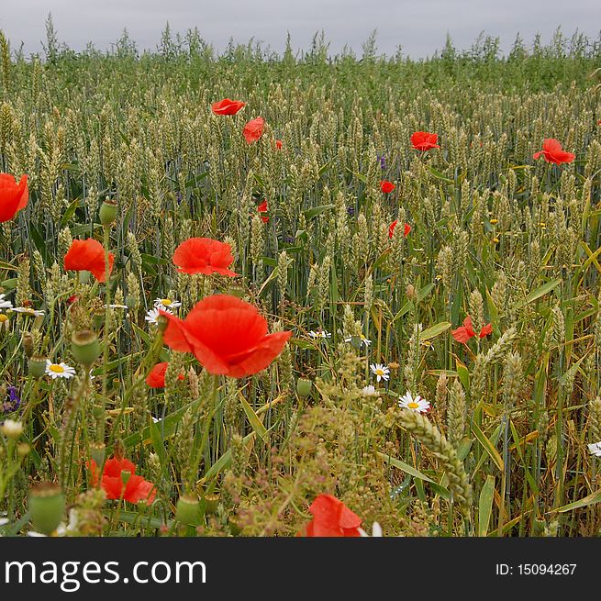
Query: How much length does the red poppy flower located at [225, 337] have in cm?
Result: 7.5 cm
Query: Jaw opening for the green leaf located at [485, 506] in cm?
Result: 1.1 cm
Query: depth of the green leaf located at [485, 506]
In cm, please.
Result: 95.2 cm
